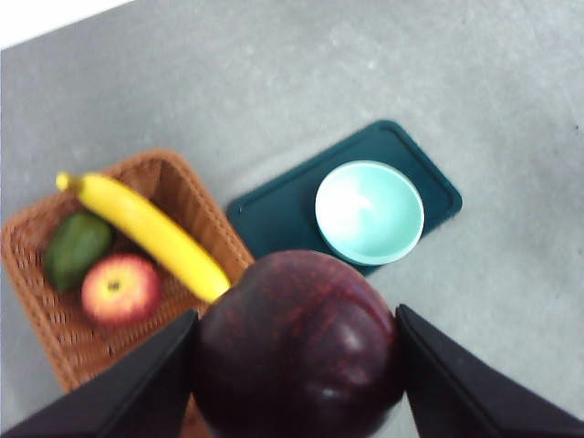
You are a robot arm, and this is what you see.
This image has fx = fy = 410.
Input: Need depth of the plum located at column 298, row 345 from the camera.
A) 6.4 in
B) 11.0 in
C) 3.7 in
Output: C)
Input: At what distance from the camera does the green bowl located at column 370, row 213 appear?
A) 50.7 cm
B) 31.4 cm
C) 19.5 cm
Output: A)
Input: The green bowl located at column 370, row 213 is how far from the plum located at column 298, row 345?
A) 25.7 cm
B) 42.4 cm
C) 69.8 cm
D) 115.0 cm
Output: B)
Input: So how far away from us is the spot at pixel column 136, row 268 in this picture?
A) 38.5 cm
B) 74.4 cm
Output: A)
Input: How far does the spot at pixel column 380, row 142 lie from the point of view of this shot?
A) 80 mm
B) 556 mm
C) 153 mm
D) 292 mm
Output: B)
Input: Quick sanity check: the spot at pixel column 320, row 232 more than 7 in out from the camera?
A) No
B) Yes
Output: B)
